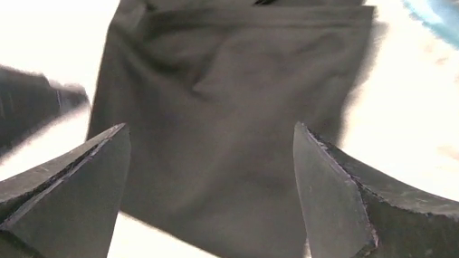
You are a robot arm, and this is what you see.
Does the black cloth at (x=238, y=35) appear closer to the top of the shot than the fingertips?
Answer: Yes.
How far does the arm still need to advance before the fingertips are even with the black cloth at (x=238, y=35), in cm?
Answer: Roughly 14.4 centimetres.
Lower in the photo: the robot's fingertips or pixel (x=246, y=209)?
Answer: Pixel (x=246, y=209).
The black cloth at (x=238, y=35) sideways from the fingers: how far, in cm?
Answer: Right: 1.7 centimetres.
